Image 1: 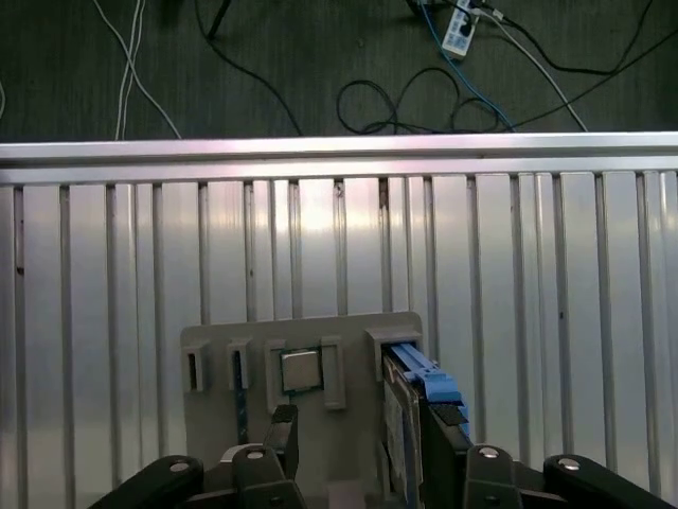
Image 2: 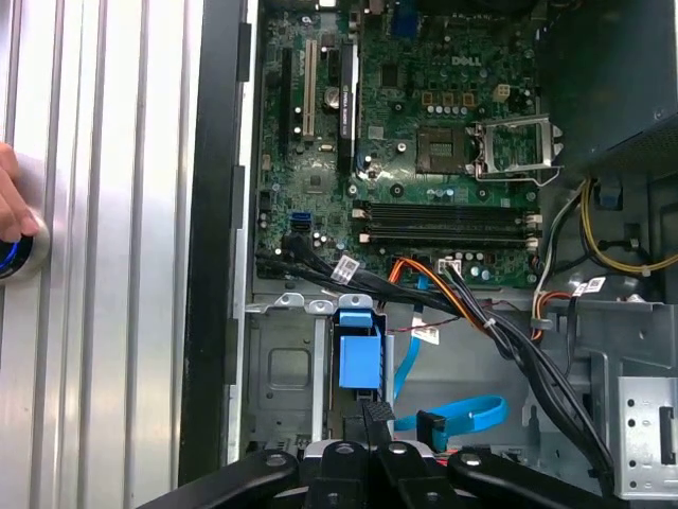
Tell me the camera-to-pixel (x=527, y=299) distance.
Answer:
36.7 centimetres
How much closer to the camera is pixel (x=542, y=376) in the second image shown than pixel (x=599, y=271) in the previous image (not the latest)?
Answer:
12.0 centimetres
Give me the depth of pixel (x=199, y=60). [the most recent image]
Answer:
20.9 centimetres
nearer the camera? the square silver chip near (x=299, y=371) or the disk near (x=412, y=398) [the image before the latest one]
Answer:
the disk
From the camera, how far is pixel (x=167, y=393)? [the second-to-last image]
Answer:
36.3 centimetres
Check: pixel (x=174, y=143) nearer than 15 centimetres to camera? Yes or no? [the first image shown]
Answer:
no
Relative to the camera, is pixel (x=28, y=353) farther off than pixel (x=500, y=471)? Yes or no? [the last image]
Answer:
yes
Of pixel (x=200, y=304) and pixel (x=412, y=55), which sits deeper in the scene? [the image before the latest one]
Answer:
pixel (x=412, y=55)
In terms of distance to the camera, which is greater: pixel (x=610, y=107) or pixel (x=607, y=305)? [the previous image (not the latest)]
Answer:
pixel (x=610, y=107)
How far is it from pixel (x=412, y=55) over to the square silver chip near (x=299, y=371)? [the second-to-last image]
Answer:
115.3 centimetres
